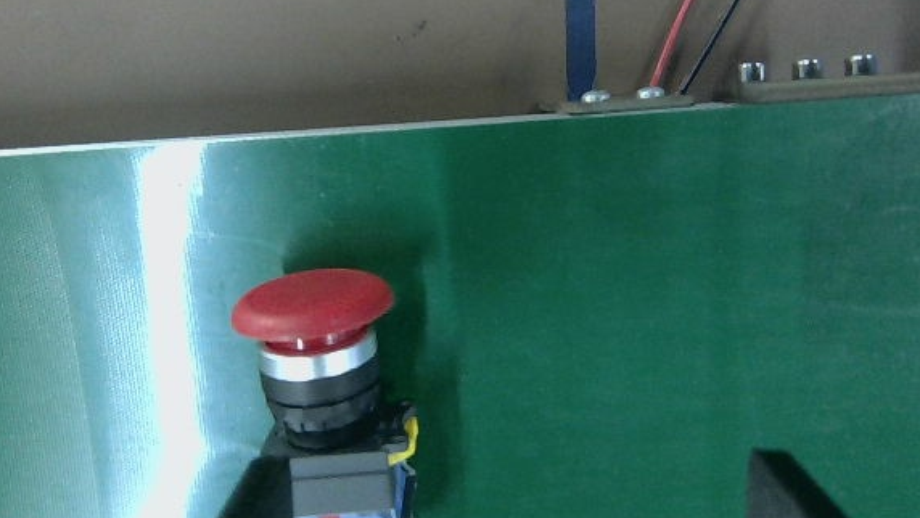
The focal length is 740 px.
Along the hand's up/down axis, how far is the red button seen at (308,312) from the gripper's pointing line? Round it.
Up by 3 centimetres.

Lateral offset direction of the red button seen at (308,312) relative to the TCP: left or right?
Left.

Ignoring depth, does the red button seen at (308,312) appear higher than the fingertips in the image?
Yes.

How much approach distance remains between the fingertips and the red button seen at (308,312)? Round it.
2 centimetres.

